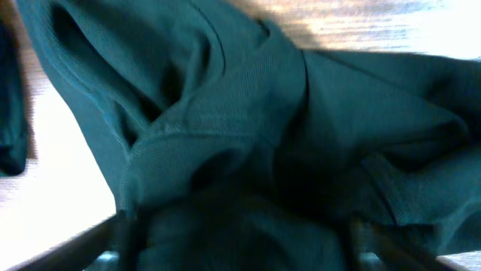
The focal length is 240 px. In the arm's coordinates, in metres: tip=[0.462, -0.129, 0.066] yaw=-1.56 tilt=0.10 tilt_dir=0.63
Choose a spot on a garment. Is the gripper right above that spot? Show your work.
Garment: pixel (12, 117)
Spot straight below the gripper: (243, 176)
Offset right in the picture ~ -0.152 m
Offset up in the picture ~ 0.020 m
Picture right, in the arm's axes = (cos(yaw), sin(yaw)) = (cos(-1.56), sin(-1.56)) = (0.011, -1.000)
Picture up, in the arm's axes = (-sin(yaw), cos(yaw)) = (1.000, 0.011)
Move = offset right * picture right + offset up * picture up = -0.152 * (0.011, -1.000) + 0.020 * (1.000, 0.011) = (0.018, 0.152) m
New position = tip + move = (0.462, -0.129) + (0.018, 0.152) = (0.480, 0.023) m
Length of the move = sqrt(0.018**2 + 0.152**2) = 0.153 m
Lined up (within 0.02 m)? 0.153 >= 0.02, so no
